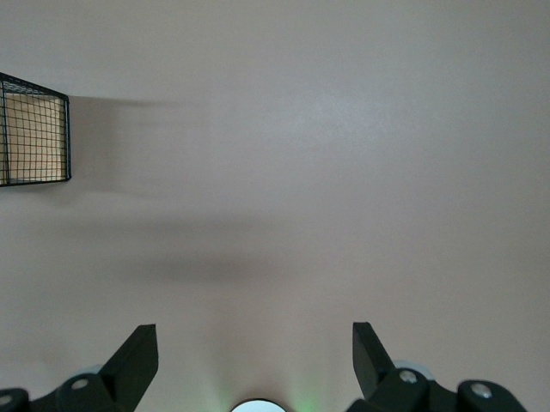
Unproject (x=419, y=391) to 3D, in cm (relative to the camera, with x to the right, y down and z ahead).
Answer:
(4.2, 5.4, 9.7)

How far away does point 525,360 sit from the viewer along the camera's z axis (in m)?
0.677

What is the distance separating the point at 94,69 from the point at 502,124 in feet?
2.496

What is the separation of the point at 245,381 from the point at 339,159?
494 mm

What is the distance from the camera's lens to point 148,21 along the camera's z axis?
0.592 m

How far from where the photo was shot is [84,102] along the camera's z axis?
2.007 feet

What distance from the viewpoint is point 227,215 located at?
2.100 ft

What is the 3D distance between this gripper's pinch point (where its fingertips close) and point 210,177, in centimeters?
49.4

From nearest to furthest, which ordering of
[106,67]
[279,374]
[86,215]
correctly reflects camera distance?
[106,67], [86,215], [279,374]

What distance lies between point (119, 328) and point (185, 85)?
0.501 meters

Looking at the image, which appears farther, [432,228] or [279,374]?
[279,374]

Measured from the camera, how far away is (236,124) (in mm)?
616

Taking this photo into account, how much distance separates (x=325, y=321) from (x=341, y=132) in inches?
14.71

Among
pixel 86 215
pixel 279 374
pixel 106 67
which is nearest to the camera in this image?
pixel 106 67

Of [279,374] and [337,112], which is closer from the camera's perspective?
[337,112]

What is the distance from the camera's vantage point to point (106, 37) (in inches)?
23.47

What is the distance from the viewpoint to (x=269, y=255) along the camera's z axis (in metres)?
0.651

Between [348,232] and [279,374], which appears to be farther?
[279,374]

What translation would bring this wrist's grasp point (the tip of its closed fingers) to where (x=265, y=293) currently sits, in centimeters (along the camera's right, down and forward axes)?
(-1.1, 11.3, 49.8)

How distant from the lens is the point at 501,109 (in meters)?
0.609

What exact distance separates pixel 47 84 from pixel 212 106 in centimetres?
30.7

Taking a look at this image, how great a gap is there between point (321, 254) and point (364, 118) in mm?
270

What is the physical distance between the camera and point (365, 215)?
63.8cm

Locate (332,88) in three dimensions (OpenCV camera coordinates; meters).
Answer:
(0.100, -0.217, 0.606)

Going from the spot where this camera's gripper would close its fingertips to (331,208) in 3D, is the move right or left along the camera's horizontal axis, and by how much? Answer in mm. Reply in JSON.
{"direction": "right", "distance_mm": 114}

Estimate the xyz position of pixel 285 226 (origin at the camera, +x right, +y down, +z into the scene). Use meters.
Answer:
(0.017, 0.036, 0.642)

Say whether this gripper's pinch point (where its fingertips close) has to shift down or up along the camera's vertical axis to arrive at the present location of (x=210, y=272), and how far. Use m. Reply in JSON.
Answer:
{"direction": "down", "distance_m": 0.069}
